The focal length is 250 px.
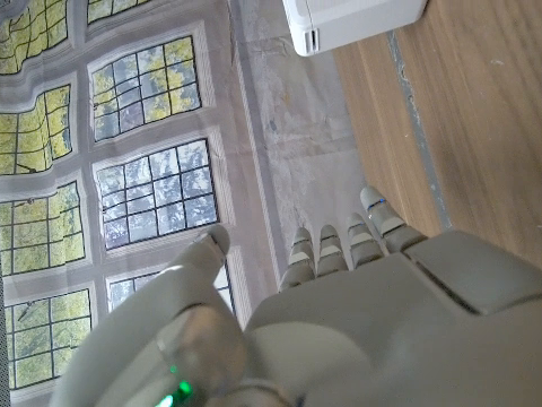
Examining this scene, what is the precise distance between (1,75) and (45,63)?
0.171 metres

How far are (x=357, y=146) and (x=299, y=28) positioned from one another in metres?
0.350

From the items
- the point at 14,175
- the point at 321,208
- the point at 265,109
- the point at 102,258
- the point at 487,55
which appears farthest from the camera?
the point at 14,175

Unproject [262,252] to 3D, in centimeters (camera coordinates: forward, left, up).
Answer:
(48.8, 1.4, -8.8)

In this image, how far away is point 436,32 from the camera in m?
0.169

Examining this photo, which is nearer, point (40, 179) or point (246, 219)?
point (246, 219)

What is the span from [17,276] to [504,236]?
0.892 meters

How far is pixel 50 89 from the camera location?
680 mm

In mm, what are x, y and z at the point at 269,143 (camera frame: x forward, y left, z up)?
(515, 1, 112)

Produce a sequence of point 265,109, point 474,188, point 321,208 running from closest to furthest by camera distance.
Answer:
1. point 474,188
2. point 321,208
3. point 265,109

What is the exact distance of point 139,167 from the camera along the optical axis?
0.570m

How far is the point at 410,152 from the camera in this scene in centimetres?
25.3

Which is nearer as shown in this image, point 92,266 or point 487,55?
point 487,55

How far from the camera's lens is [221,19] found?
1.879ft

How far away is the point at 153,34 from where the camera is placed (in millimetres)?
607

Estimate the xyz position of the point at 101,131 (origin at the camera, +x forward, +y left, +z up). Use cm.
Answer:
(61.1, 38.3, 14.9)

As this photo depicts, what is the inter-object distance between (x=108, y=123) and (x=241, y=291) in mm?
461

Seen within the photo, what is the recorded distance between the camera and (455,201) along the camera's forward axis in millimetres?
190

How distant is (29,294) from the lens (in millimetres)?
628

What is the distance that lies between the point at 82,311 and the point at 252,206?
43.4cm

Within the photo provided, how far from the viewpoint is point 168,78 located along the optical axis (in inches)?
22.77

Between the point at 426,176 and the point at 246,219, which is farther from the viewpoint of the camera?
the point at 246,219

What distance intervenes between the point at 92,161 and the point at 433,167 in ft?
2.215
